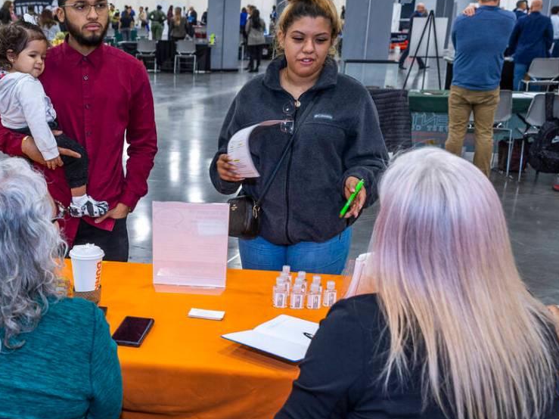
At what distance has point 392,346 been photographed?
102cm

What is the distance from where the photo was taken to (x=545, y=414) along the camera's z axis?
1.06 meters

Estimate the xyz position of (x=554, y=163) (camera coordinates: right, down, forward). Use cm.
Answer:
(255, -42, 622)

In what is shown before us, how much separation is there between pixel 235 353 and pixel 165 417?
0.24m

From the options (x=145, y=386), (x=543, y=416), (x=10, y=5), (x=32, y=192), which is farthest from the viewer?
(x=10, y=5)

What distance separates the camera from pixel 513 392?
1.02 metres

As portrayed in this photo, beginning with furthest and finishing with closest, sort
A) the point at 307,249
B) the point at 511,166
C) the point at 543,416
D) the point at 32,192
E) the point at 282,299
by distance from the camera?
the point at 511,166, the point at 307,249, the point at 282,299, the point at 32,192, the point at 543,416

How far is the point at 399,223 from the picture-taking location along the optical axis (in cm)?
106

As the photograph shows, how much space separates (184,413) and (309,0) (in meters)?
1.35

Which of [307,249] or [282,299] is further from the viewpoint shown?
[307,249]

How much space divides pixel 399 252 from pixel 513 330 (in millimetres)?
223

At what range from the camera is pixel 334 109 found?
224 centimetres

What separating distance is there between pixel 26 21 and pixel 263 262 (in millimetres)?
1313

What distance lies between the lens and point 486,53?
5878 millimetres

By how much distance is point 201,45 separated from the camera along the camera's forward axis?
49.6 ft

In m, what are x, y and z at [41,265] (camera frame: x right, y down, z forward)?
(-0.44, 0.10, 1.23)

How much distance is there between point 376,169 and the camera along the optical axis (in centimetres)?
221

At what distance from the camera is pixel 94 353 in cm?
123

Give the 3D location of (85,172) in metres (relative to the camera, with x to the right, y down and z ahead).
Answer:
(-0.69, -0.13, 2.37)

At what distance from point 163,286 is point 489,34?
4793 millimetres

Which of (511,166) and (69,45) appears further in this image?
(511,166)

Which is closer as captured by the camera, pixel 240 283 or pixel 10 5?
pixel 240 283

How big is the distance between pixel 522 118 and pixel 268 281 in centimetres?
527
